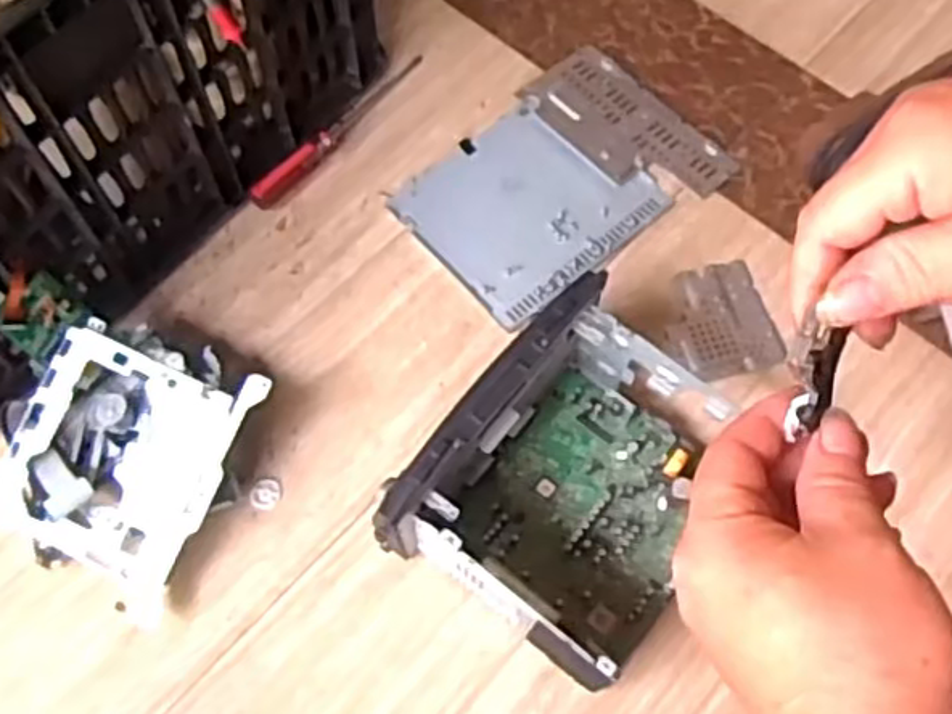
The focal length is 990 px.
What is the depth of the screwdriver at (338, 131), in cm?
82.3
